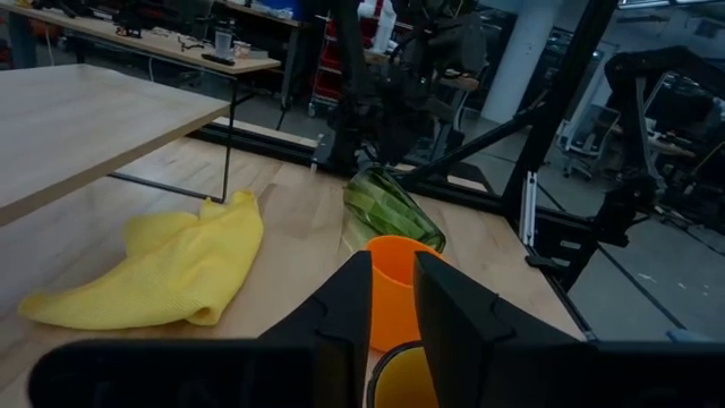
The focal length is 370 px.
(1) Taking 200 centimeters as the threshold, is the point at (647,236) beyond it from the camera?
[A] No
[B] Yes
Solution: [B] Yes
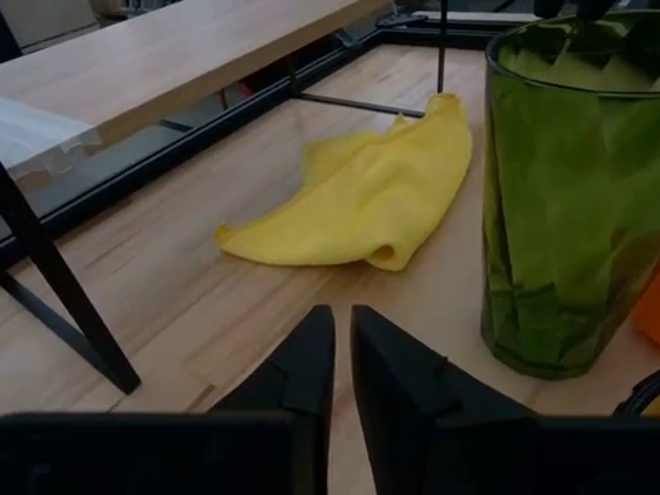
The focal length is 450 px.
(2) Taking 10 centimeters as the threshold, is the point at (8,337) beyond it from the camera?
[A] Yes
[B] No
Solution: [A] Yes
